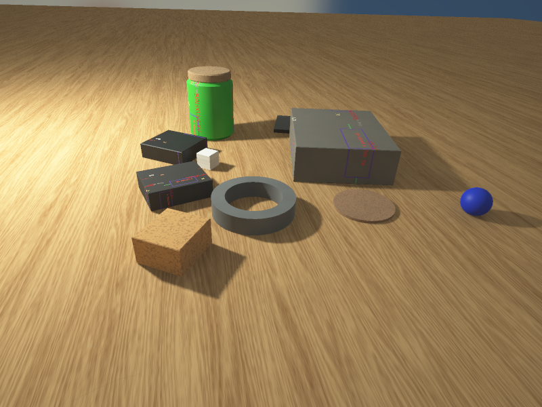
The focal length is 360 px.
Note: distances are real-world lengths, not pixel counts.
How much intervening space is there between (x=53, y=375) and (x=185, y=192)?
0.26 m

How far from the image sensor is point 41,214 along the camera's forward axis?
1.488 feet

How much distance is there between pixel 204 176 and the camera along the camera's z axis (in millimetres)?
502

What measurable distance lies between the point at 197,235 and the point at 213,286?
0.187 feet

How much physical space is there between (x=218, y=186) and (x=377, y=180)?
24.7cm

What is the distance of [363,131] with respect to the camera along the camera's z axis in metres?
0.59

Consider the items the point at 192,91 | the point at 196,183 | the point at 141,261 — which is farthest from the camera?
the point at 192,91

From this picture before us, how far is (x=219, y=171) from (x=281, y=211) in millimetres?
180

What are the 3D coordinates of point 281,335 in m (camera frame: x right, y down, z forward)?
(0.009, 0.114, 0.309)

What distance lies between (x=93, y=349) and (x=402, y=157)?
0.57 meters

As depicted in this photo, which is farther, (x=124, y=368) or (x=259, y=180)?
(x=259, y=180)

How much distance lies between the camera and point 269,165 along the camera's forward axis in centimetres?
60.2

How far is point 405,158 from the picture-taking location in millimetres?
650

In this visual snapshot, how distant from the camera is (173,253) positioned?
35.2 centimetres

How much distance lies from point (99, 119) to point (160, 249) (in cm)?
54.6

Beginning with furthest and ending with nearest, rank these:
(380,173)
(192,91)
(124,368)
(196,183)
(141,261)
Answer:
(192,91) → (380,173) → (196,183) → (141,261) → (124,368)

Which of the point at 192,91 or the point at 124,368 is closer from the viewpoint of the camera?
the point at 124,368

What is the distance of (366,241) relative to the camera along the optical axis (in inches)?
16.88

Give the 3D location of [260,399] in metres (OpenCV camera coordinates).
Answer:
(-0.008, 0.143, 0.260)

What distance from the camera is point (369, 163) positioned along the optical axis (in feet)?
1.76

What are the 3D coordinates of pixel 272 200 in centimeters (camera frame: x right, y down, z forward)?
(0.2, -0.4, 50.3)

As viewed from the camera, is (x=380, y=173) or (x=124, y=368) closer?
(x=124, y=368)

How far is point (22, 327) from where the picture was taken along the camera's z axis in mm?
306
